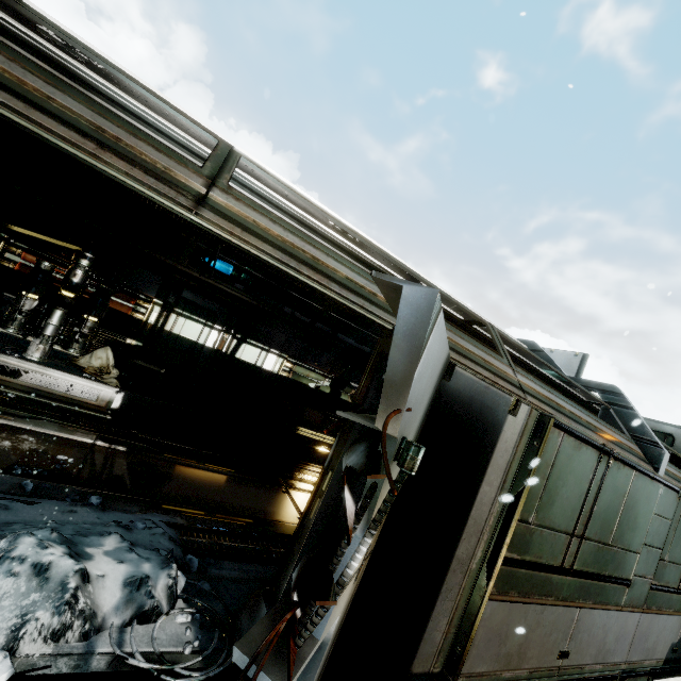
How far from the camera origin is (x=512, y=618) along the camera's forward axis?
343 centimetres

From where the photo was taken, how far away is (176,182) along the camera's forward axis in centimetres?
210

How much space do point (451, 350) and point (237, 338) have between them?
8080 millimetres

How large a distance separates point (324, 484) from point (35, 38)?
158 inches

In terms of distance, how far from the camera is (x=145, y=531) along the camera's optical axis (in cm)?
388

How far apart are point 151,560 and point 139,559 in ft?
0.31

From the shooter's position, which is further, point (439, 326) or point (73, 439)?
point (73, 439)

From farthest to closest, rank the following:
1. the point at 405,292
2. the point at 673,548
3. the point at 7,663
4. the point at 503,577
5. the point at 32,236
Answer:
the point at 32,236 → the point at 673,548 → the point at 503,577 → the point at 7,663 → the point at 405,292

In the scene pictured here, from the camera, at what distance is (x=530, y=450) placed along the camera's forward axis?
135 inches

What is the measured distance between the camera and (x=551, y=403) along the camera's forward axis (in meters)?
4.11

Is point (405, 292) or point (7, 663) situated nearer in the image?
point (405, 292)

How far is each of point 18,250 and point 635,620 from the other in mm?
13349

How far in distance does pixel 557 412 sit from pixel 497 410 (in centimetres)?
140

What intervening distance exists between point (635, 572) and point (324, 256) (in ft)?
19.4

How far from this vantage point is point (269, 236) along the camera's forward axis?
2.40 m

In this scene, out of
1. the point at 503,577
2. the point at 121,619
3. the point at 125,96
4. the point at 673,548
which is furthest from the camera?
the point at 673,548

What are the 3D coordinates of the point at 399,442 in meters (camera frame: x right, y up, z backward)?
(0.32, -0.56, -1.87)

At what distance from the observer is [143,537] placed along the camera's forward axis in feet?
12.1

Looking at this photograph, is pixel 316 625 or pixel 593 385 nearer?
pixel 316 625

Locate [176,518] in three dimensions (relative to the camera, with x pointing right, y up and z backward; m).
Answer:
(-2.21, -2.39, -4.57)

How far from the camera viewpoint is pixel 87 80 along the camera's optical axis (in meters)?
2.80

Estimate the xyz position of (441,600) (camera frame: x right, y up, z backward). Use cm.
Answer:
(93, -240, -315)

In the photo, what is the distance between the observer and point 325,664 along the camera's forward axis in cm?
247
